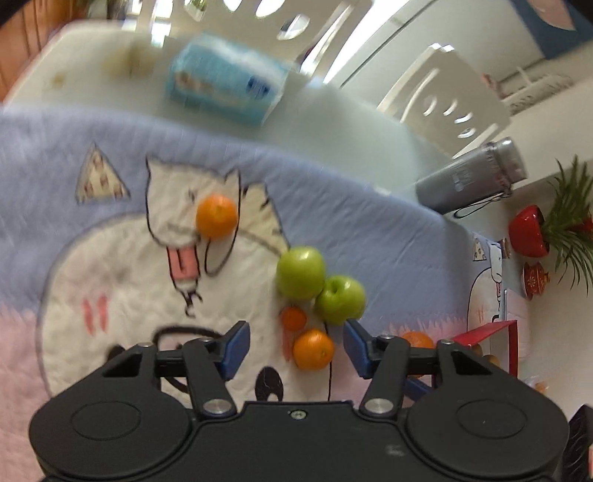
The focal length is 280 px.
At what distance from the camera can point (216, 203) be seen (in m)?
0.222

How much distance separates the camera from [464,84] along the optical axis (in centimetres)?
44.1

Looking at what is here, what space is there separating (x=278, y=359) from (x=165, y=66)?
0.386m

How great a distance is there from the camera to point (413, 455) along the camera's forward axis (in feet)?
0.141

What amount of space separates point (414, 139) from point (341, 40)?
242mm

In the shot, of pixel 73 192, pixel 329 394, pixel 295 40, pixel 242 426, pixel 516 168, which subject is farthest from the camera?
pixel 295 40

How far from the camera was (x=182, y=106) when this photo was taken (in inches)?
10.76

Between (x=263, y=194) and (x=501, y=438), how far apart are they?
26.4 cm

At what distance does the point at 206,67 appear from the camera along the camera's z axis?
9.49 inches

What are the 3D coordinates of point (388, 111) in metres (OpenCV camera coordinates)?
(0.195, -0.317, 0.511)

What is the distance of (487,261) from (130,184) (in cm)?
58.6

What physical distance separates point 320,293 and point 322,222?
0.082 meters

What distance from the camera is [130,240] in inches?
8.01

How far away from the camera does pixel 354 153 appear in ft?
1.259

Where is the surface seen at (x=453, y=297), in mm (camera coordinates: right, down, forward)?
(251, 61, 392)

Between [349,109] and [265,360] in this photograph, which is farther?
[349,109]

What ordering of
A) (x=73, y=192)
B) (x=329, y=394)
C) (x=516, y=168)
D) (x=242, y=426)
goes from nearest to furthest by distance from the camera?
1. (x=242, y=426)
2. (x=73, y=192)
3. (x=329, y=394)
4. (x=516, y=168)

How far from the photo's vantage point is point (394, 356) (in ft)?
0.283

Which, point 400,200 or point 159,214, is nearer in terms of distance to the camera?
point 159,214

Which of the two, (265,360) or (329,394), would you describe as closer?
(265,360)

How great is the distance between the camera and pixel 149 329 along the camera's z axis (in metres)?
0.198

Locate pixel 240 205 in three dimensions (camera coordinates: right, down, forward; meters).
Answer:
(-0.054, -0.051, 0.257)

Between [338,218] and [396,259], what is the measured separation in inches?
3.87
